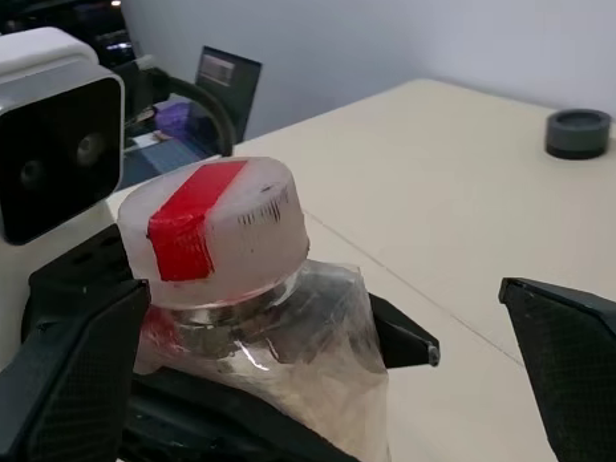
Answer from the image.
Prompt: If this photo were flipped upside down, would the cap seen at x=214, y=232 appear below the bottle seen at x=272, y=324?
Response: yes

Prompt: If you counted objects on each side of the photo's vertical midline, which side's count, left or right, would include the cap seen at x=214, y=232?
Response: left

